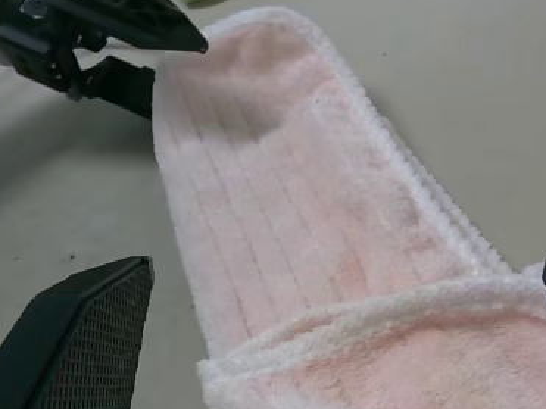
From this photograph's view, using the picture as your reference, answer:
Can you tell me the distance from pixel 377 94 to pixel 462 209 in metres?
0.10

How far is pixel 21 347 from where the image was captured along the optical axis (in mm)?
68

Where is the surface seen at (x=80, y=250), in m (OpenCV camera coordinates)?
(-0.092, 0.022, 0.279)

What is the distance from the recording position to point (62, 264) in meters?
0.28

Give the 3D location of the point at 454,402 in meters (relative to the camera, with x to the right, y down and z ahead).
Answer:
(0.055, 0.060, 0.173)

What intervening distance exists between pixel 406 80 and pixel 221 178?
4.54 inches

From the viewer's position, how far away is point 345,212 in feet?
0.83

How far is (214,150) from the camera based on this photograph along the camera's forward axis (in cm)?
30.3

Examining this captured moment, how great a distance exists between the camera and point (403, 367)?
0.19 meters

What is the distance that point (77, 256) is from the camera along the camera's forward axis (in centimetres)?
27.6

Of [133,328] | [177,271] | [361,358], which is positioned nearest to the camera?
[133,328]

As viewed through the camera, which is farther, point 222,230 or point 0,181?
point 0,181

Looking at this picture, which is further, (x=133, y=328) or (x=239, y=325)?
(x=239, y=325)

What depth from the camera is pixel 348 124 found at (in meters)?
0.30

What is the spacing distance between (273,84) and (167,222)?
107 mm

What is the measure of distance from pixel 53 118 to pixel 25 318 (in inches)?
12.91

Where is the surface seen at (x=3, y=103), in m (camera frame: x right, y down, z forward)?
(-0.187, -0.070, 0.408)

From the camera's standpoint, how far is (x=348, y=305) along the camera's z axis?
20.9cm

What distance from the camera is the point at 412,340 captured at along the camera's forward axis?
0.20 metres

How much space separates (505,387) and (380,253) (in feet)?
0.24

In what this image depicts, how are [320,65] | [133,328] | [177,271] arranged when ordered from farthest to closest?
1. [320,65]
2. [177,271]
3. [133,328]

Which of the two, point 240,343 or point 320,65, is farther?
point 320,65

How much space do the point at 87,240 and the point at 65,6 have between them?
11.4cm
